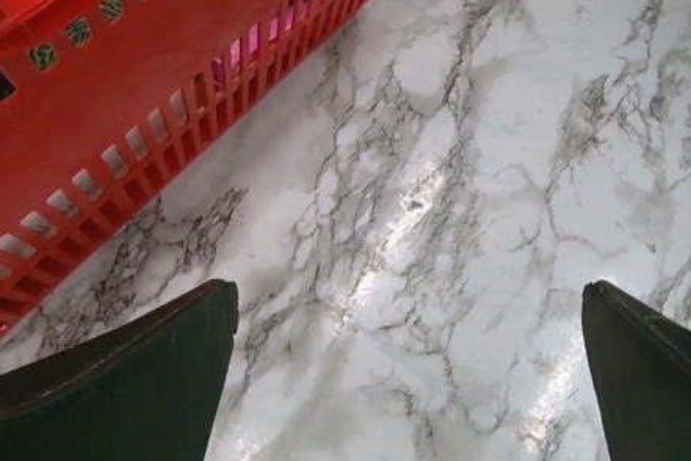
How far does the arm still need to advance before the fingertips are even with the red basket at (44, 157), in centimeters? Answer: 10.8 cm.
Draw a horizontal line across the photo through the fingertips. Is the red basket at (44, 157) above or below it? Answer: Above.
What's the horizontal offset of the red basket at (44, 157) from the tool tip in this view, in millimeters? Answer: Left: 162 mm.
